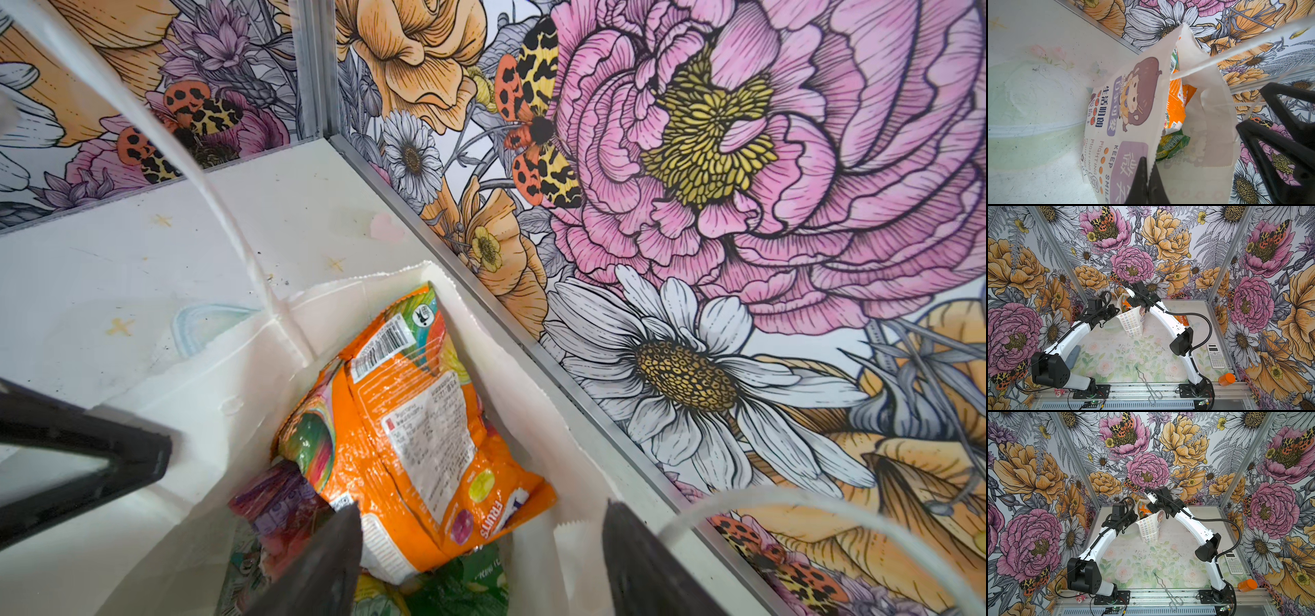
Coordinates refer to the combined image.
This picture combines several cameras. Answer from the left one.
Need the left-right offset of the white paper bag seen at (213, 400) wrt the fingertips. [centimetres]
left: 10.4
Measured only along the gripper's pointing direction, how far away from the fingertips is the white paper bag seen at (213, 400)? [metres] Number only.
0.048
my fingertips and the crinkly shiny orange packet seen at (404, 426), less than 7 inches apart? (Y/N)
Y
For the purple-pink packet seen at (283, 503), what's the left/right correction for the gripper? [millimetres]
left: 106
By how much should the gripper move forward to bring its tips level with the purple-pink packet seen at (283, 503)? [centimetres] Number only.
6.5
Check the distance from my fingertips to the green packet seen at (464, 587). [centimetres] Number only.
14.4
